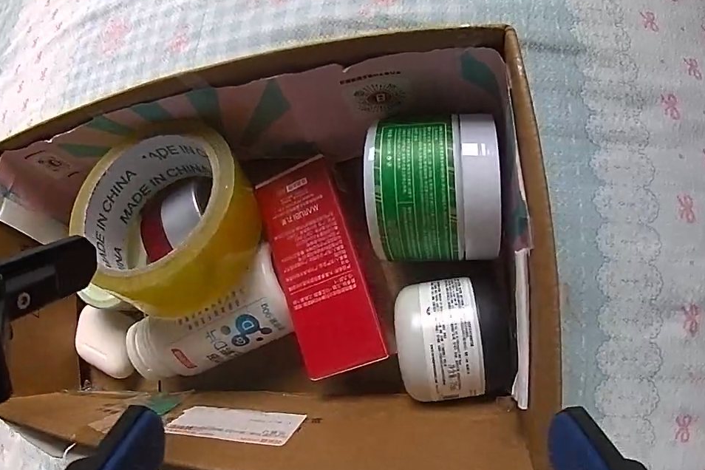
If the robot picked up the box located at x=362, y=439, which way would it have to carry it in the image to reach the yellow tape roll, down or up?

up

To get to the red carton located at x=321, y=278, must the yellow tape roll move right or left in the picture?

right

The red carton located at x=321, y=278 remains still. In the picture, must the yellow tape roll travel down or up to get to it?

down

If the yellow tape roll stays put, which way does the box located at x=362, y=439 go to reach it, right or left?

left

I'm curious, is the red carton located at x=321, y=278 narrower than 25 millimeters?

no

